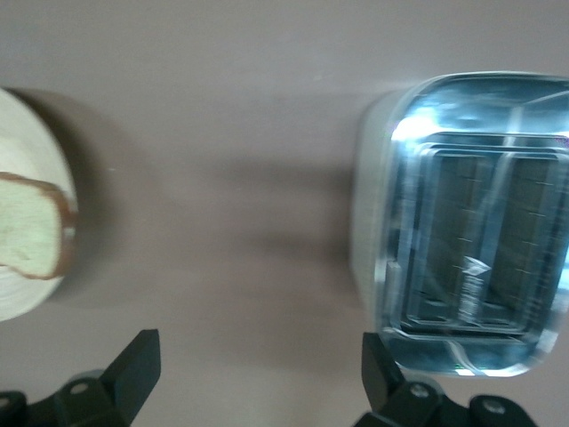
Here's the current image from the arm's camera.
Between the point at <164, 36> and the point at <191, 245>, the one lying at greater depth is the point at <191, 245>.
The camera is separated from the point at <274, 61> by 411 millimetres.
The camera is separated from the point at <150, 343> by 139 millimetres.
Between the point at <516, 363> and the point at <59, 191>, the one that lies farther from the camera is the point at <59, 191>.
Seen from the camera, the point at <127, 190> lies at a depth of 461 millimetres.
